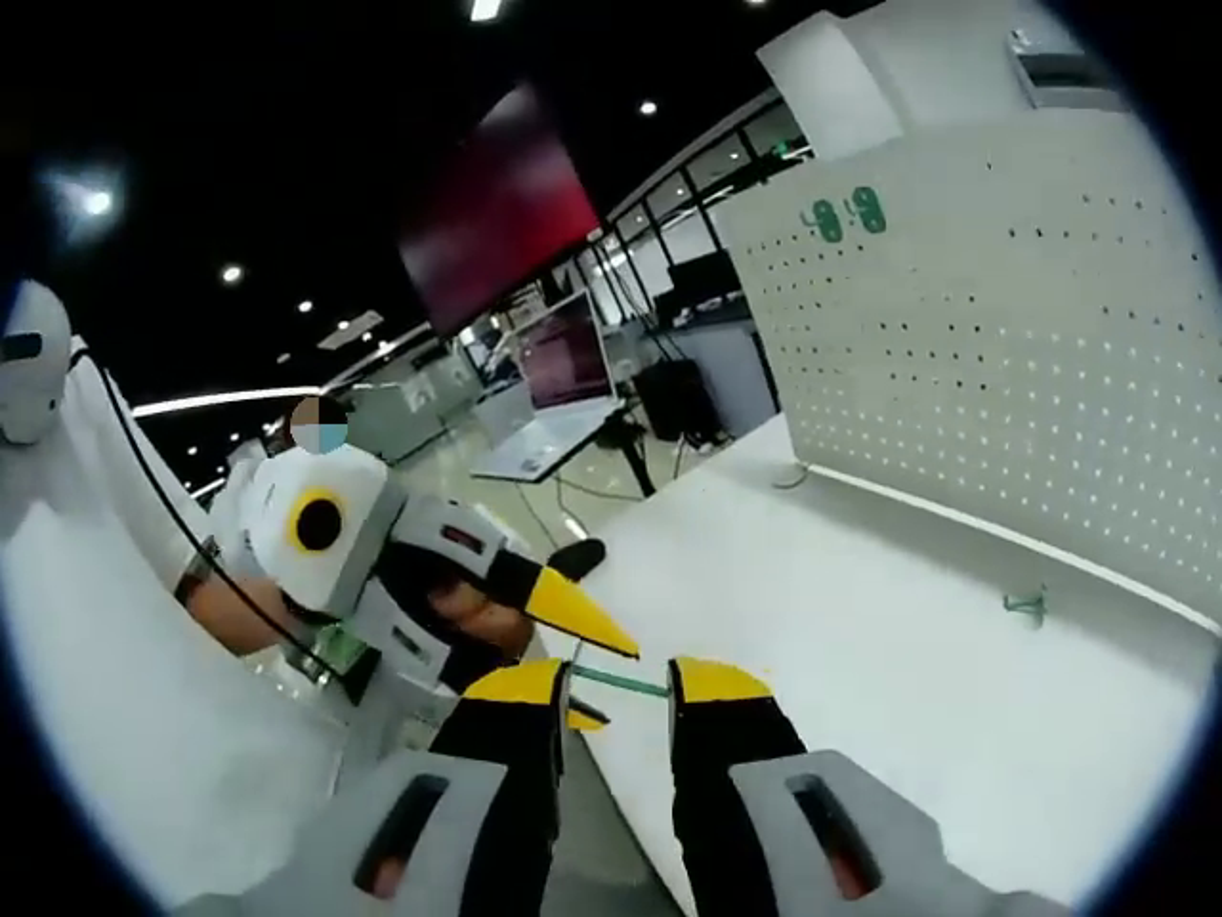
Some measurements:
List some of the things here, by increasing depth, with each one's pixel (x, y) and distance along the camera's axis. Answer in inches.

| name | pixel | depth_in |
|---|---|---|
| large display screen | [514, 197] | 22.9 |
| laptop | [562, 352] | 34.1 |
| large display screen | [562, 356] | 34.3 |

